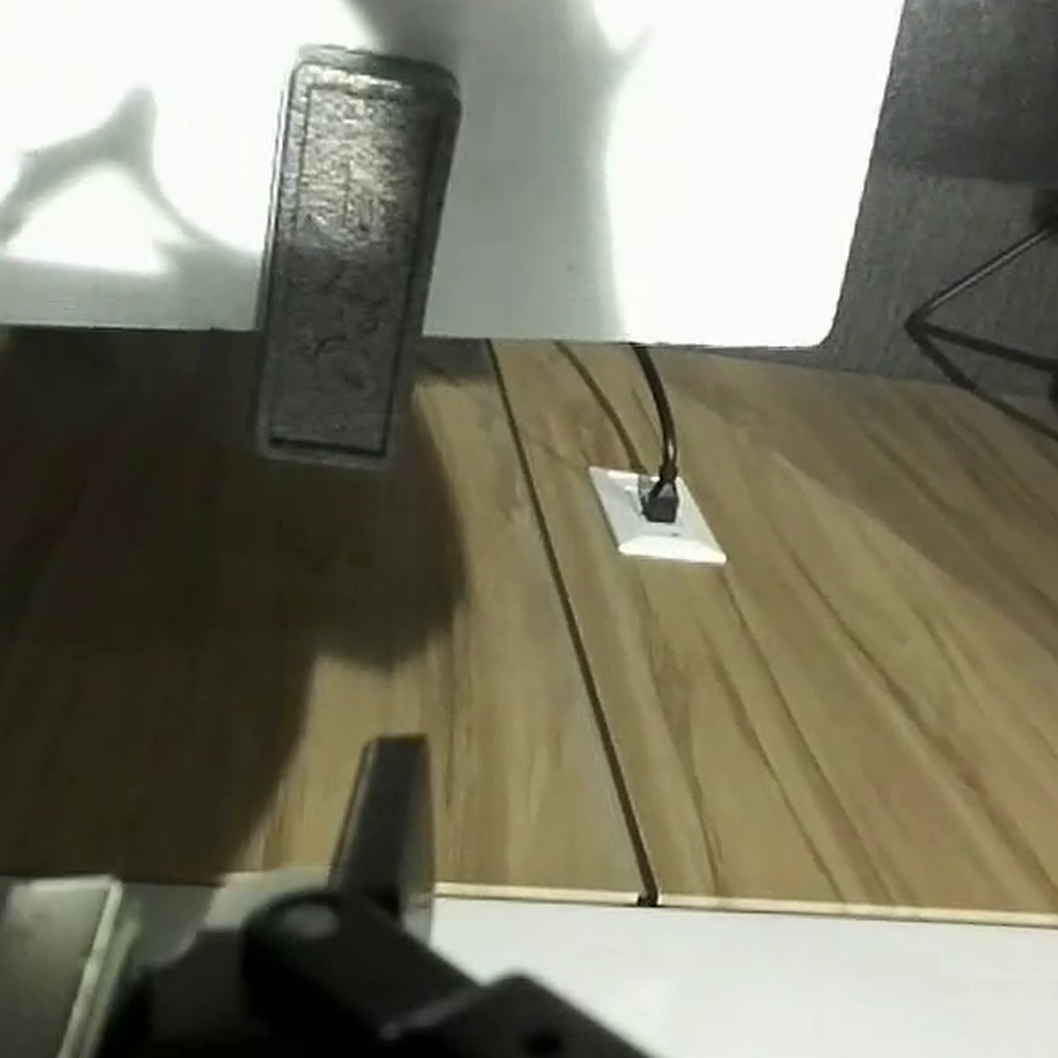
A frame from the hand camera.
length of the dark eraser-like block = 126 mm
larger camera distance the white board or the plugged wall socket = The plugged wall socket
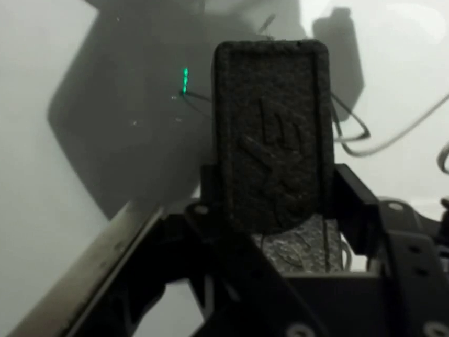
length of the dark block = 81 mm
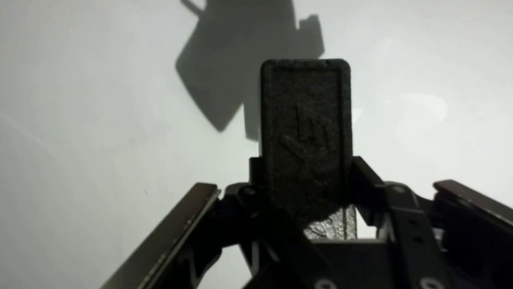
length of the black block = 92 mm
